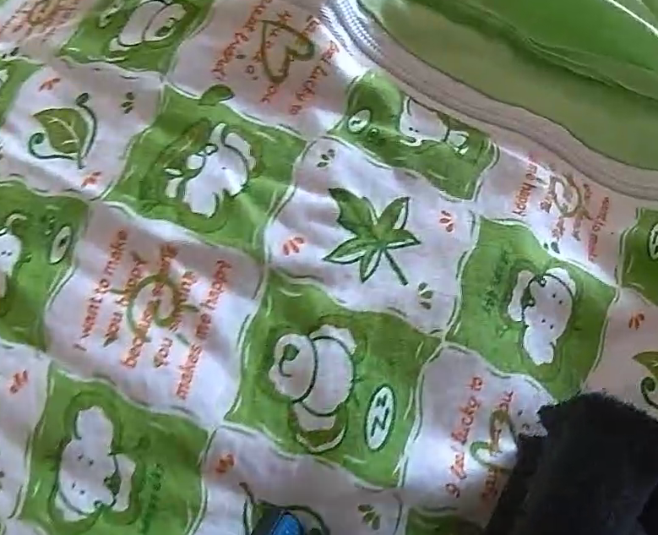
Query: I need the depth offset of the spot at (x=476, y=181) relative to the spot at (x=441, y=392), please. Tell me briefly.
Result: 2.2cm more distance.
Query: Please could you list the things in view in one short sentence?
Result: There is a patterned cloth with a pale zip, some plain green fabric, a dark fuzzy-edged object and a small blue and black item.
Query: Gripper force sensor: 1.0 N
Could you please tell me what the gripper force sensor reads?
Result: 1.0 N
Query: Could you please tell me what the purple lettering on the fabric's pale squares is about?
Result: The lettering is orange, about happiness and luck.
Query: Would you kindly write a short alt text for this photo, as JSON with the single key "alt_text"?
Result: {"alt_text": "Patterned fabric with cartoon animals, leaves and lettering in a checked layout, beside a zip"}
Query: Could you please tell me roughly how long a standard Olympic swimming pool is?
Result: 50 metres
